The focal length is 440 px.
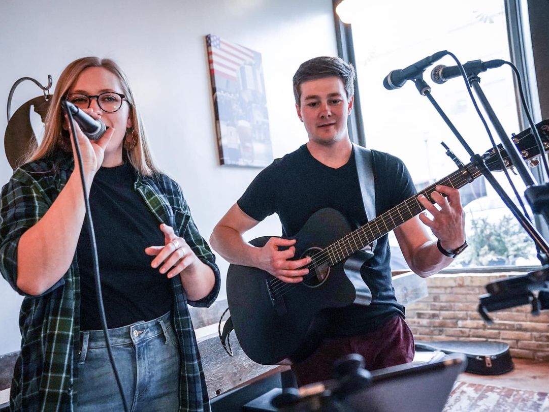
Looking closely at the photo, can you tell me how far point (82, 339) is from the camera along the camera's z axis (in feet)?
3.67

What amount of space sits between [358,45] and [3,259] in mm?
4166

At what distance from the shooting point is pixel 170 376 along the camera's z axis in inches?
49.4

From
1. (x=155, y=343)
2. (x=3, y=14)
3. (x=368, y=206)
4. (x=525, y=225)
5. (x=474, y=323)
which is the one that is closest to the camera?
(x=525, y=225)

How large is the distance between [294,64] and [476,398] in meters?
2.95

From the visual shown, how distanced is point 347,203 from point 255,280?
20.7 inches

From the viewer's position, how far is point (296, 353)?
1672 mm

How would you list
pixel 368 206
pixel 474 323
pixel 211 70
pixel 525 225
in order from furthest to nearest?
1. pixel 474 323
2. pixel 211 70
3. pixel 368 206
4. pixel 525 225

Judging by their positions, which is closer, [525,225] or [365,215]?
[525,225]

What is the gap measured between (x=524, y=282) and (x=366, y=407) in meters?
0.32

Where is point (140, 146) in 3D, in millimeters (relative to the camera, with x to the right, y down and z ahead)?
(-432, -193, 1421)

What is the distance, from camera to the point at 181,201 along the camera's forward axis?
4.89 ft

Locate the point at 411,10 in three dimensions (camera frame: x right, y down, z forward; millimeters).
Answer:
(1269, -1816, 4125)

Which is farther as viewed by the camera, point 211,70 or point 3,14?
point 211,70

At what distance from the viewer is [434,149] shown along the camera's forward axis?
396 centimetres

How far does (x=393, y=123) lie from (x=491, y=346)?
2.11 meters

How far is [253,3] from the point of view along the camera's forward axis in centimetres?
361

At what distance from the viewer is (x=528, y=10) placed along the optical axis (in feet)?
10.5

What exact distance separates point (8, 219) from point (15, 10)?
1501mm

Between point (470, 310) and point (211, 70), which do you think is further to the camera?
point (470, 310)

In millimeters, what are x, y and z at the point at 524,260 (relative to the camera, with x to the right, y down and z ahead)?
(1990, 437, 3545)

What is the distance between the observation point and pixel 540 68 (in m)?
3.19

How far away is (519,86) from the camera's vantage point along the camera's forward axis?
111 centimetres
